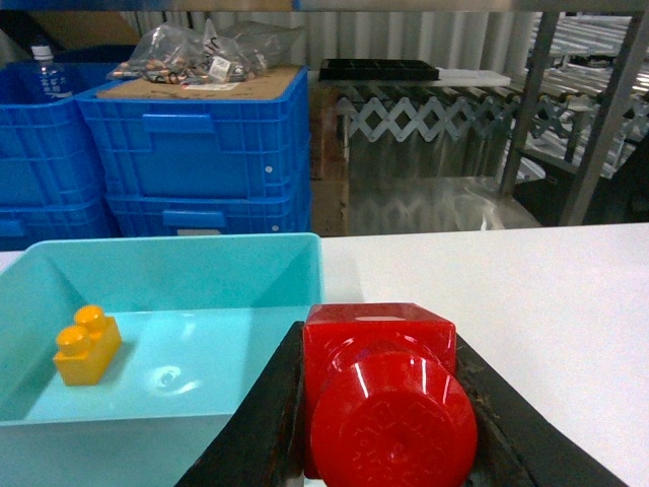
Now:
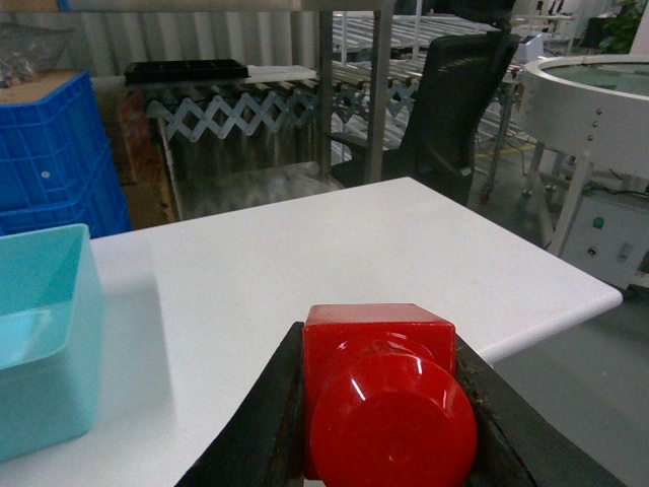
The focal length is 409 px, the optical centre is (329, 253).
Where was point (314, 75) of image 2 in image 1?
[508, 83]
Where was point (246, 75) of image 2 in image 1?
[436, 78]
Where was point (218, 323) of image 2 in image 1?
hidden
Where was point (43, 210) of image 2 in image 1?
[258, 203]
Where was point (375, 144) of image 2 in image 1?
[590, 174]
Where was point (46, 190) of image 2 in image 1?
[266, 184]
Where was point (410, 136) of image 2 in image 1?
[631, 165]
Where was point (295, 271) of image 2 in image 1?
[519, 323]
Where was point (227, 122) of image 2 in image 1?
[408, 125]
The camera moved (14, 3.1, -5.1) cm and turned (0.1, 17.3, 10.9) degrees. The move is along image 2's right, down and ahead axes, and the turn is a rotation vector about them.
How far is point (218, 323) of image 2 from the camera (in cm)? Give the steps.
Match in image 1: hidden, so can't triangulate
Estimated depth ≈ 49.9 cm
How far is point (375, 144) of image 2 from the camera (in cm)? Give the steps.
Match in image 1: (590, 174)
Lens distortion: small
With the camera's turn undone = (590, 174) rotated by (-0.1, -17.3, -10.9) degrees = (425, 153)
Parallax in x = 425 - 375 = 50 px
Pixels from centre = 425 - 329 = 96 px
Depth = (focal length × move right - pixels from centre × move ahead) / parallax = (409 × 14 - 96 × (-5.1)) / 50 = (5726 - (-489.6)) / 50 = 6215.6 / 50 = 124.3 cm
